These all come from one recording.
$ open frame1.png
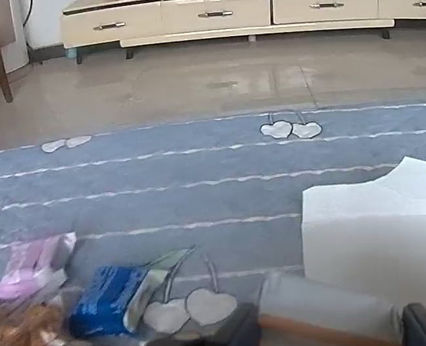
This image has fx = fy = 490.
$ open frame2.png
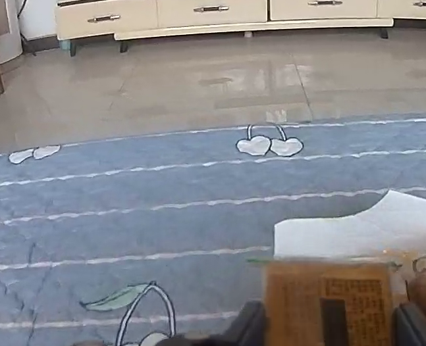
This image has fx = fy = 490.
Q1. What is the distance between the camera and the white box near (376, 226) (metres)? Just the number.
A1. 0.31

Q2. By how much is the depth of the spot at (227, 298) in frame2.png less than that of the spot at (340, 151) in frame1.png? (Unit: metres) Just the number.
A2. 0.16

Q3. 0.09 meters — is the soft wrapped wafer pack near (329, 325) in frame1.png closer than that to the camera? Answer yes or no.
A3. no

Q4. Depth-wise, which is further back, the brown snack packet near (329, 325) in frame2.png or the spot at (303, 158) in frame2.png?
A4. spot at (303, 158) in frame2.png

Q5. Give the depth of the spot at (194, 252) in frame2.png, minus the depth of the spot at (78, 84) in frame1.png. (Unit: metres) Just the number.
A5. -1.92

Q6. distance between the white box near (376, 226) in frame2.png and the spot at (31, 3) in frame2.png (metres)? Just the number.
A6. 2.64

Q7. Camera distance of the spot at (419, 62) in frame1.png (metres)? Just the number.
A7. 2.04

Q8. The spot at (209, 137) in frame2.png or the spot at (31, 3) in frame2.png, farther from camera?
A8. spot at (31, 3) in frame2.png

